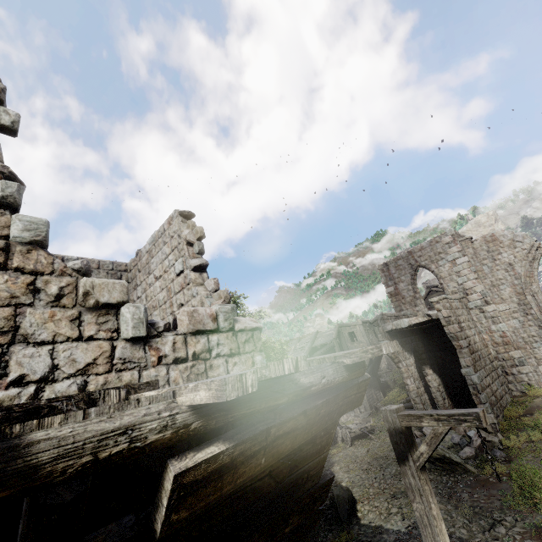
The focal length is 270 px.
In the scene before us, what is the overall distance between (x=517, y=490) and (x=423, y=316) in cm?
808

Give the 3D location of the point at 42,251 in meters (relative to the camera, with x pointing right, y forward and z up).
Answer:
(-2.84, 3.37, 0.25)

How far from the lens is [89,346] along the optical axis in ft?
10.8

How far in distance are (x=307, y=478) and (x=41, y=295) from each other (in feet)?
12.8

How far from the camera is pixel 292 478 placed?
3100 millimetres

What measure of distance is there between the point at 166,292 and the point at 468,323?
17481 mm

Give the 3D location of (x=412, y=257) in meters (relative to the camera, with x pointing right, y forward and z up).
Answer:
(10.77, 20.70, 1.00)

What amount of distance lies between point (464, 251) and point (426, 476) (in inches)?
708

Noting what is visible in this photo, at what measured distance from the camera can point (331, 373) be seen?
2990 millimetres

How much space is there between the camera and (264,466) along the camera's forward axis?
94.7 inches

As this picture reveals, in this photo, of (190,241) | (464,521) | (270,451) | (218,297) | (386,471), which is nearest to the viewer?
(270,451)

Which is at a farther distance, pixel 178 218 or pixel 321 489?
pixel 178 218

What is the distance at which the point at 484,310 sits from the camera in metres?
17.1

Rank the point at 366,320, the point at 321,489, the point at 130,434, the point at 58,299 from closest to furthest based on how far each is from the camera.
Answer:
the point at 130,434 < the point at 58,299 < the point at 321,489 < the point at 366,320

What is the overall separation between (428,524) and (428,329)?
17.8 meters

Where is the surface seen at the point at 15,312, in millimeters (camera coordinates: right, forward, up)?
(-2784, 2955, -457)

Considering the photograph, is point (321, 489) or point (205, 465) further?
point (321, 489)

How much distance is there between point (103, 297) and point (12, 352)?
1.02 meters

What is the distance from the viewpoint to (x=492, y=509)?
8344 mm

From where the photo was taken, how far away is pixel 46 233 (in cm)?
342

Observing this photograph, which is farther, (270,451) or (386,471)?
(386,471)

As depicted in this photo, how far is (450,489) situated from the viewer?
9.88 meters

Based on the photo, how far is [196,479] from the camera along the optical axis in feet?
5.87
